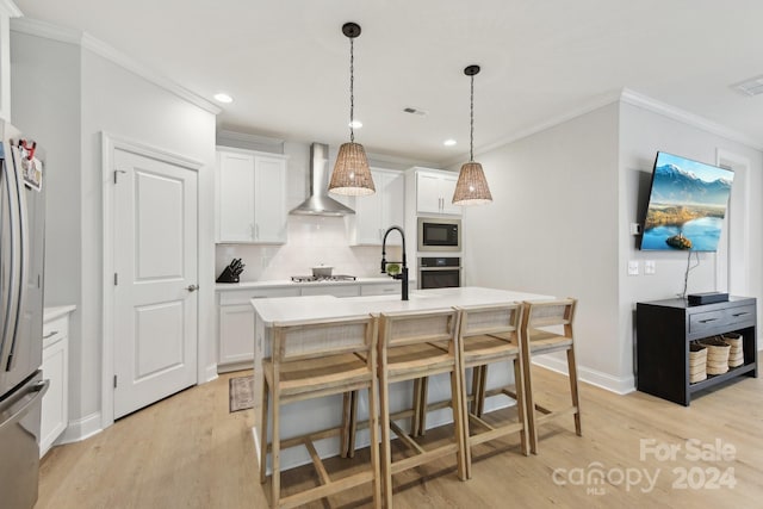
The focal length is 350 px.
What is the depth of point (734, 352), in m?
3.31
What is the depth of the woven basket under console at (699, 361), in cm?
295.3
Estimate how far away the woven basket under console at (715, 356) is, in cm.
313.3
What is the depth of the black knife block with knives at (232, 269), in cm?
381.1
